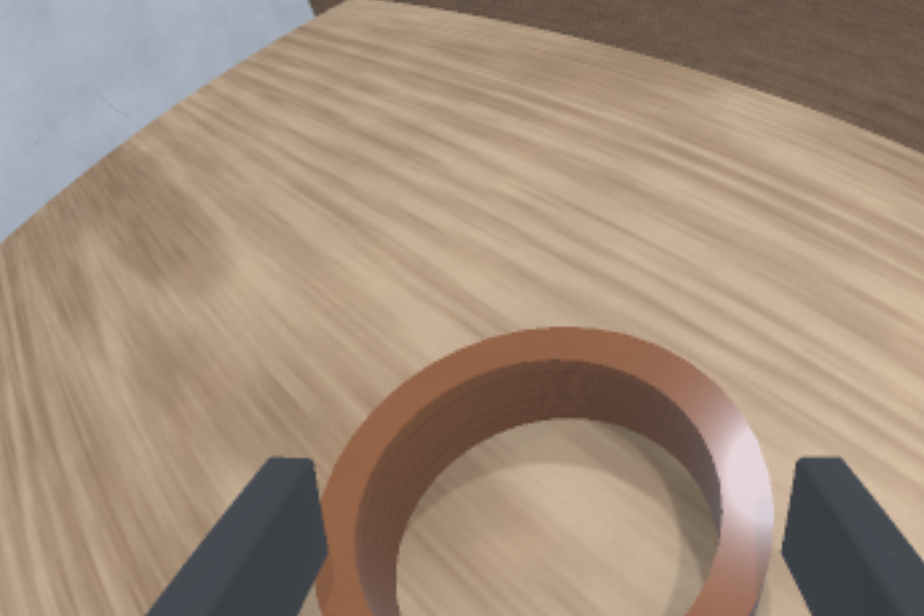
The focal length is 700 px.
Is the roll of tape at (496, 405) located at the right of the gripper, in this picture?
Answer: No.
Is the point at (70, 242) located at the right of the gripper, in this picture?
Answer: No.
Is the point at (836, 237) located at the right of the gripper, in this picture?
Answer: Yes.
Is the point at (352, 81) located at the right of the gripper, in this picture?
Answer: No.
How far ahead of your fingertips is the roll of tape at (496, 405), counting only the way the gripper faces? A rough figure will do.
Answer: 5 cm.
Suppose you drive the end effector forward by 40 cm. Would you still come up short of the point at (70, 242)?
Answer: No.
